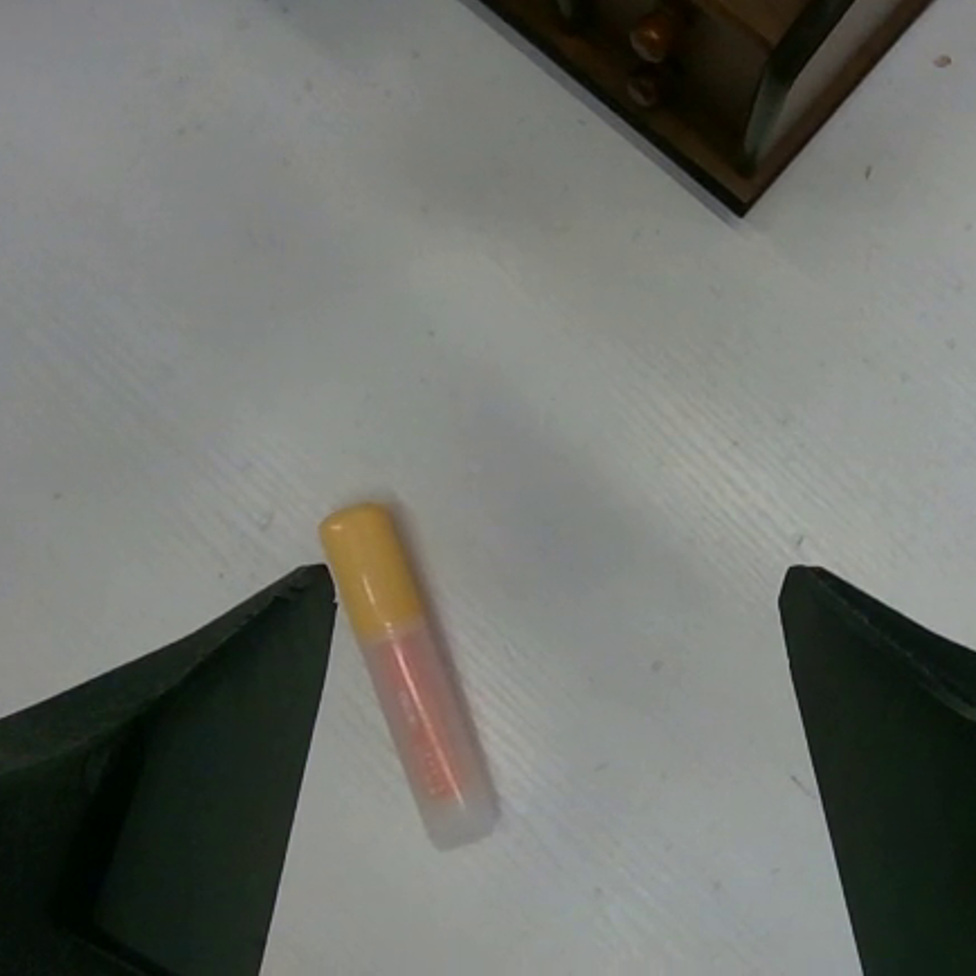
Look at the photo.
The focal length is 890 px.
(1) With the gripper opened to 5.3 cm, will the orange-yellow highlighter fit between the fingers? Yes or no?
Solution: Yes
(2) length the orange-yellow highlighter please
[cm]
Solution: 12.0 cm
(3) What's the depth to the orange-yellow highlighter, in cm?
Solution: 29.1 cm
